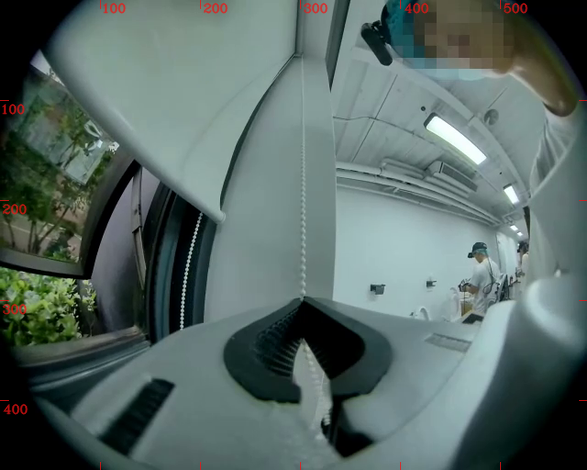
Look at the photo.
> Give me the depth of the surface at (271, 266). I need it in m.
0.231 metres.
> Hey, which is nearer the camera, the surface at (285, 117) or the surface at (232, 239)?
the surface at (232, 239)
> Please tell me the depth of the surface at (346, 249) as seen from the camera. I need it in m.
That's 1.765 metres.
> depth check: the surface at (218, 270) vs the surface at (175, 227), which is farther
The surface at (218, 270), by depth.
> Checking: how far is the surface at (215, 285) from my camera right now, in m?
Looks like 0.218 metres.
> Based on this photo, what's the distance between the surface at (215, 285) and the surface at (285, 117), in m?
Approximately 0.453 metres.
